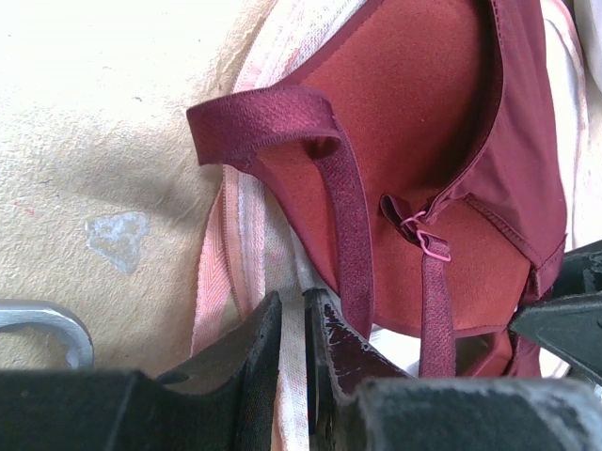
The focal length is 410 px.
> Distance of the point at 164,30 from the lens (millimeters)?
approximately 115 millimeters
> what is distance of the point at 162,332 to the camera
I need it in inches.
approximately 4.9 inches
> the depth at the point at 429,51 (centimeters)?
approximately 15.0 centimeters
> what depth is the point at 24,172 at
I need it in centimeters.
approximately 9.8 centimeters
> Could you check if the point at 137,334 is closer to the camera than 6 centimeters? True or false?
false
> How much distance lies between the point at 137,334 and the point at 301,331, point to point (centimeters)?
approximately 5.6 centimeters
